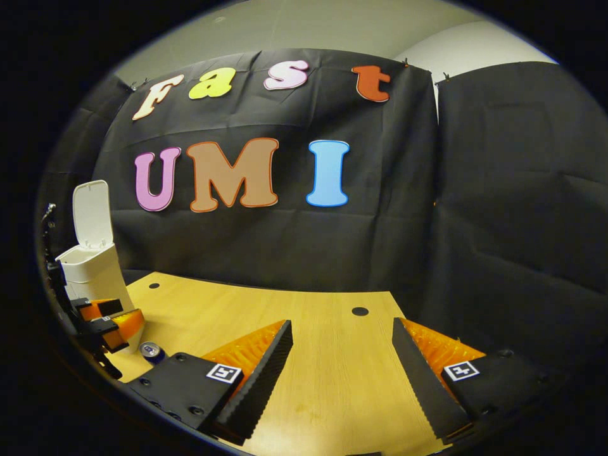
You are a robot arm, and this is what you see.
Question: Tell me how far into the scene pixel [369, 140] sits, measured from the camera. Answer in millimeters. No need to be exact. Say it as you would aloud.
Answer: Seven hundred fifty-three millimetres.

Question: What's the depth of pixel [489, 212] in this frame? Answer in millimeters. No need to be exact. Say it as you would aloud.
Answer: Four hundred ninety-seven millimetres.

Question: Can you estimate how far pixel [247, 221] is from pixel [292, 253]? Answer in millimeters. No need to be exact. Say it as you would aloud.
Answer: Two hundred twenty-six millimetres.

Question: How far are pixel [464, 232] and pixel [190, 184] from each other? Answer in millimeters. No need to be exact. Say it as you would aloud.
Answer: One thousand one hundred sixteen millimetres.

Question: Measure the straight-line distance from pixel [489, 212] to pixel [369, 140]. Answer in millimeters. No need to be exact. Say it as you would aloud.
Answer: Five hundred fifty-two millimetres.

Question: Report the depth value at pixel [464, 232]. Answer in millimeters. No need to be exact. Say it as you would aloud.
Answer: Six hundred three millimetres.

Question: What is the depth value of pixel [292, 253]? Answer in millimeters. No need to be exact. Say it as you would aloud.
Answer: Eight hundred three millimetres.

